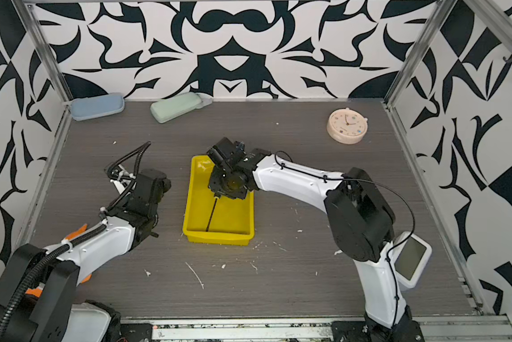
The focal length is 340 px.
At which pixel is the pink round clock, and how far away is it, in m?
(348, 125), 1.129 m
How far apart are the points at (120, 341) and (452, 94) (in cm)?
107.1
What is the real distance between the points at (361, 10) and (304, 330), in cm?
88.5
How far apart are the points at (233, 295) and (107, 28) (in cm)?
84.7
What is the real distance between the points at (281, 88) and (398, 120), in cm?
44.3
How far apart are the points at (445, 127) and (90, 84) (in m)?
1.160
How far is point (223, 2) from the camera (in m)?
0.999
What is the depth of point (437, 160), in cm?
102.4
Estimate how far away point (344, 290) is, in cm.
83.0
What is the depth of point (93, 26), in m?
1.049
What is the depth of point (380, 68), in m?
1.180
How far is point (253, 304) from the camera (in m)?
0.810
